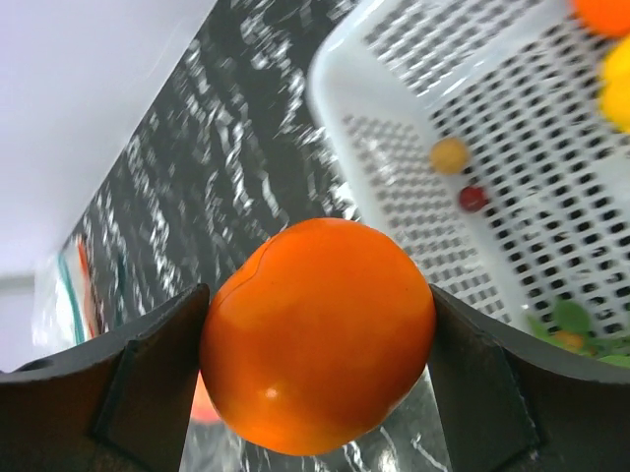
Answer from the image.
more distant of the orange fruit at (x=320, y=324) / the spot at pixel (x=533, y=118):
the spot at pixel (x=533, y=118)
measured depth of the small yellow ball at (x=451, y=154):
0.294m
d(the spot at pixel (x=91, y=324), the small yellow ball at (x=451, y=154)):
0.760m
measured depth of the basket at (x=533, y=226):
0.278m
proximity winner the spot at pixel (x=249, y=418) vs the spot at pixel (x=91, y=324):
the spot at pixel (x=249, y=418)
